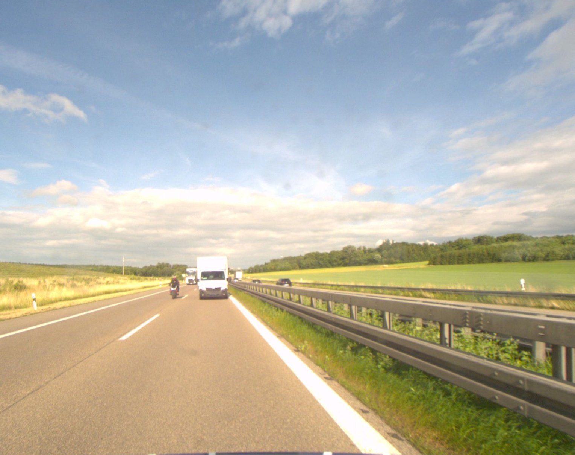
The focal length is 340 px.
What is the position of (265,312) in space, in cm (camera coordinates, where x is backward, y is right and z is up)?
(-1298, -89, -326)

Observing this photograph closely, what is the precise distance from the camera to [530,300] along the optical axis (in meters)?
20.0

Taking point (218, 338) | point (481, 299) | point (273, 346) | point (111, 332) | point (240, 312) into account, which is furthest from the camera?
point (481, 299)

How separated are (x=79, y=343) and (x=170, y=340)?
2466mm

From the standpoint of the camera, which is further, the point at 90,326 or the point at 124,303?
the point at 124,303

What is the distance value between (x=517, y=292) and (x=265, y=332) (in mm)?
17027

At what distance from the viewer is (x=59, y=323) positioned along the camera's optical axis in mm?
11600

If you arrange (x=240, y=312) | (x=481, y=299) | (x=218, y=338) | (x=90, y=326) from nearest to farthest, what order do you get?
(x=218, y=338) → (x=90, y=326) → (x=240, y=312) → (x=481, y=299)

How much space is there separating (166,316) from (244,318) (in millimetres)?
3482

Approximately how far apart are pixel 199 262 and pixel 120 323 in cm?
1335

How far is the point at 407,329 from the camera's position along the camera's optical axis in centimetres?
468

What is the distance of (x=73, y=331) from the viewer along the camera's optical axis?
31.8 feet

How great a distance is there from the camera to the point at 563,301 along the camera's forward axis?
1873 centimetres

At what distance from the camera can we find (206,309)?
16.7m

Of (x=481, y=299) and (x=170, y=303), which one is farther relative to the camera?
(x=481, y=299)

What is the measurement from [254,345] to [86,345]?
433cm

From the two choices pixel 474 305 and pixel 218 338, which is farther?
pixel 474 305

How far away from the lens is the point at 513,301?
821 inches

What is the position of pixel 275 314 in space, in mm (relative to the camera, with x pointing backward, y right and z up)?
(-12299, -500, -3116)

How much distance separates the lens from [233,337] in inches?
351

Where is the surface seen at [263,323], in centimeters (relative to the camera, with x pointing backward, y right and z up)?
(-1148, -87, -327)

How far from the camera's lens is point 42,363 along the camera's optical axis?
5.74 metres

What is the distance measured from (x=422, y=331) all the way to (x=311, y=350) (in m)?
3.17
